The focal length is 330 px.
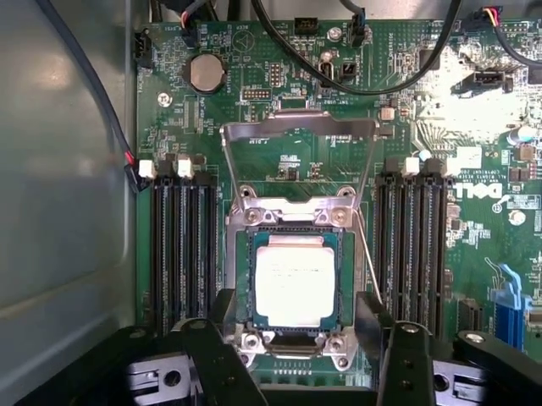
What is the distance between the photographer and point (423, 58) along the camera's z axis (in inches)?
7.18

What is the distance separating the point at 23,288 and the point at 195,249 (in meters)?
0.09

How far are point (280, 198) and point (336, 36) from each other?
95 millimetres

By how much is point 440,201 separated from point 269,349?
0.409 ft

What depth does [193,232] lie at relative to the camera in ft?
0.62

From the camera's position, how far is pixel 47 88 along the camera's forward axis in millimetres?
122

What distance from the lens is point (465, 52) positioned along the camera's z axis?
181 millimetres

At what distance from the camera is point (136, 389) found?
0.09m

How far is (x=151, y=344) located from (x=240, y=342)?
0.10m

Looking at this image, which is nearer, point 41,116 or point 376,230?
point 41,116

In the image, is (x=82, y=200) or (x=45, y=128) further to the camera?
(x=82, y=200)

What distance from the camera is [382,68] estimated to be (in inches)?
7.22

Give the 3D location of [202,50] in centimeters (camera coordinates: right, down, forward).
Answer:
(-3.8, -8.9, 18.8)

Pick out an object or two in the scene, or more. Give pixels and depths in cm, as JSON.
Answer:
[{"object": "cpu", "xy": [293, 286], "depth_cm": 18.1}, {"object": "motherboard socket", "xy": [245, 222], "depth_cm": 18.3}]

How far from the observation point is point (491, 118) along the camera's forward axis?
7.15 inches

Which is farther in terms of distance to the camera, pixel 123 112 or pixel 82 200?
pixel 123 112

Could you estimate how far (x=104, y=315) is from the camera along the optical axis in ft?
0.55

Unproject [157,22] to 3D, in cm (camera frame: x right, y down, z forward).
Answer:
(-6.5, -10.6, 19.0)
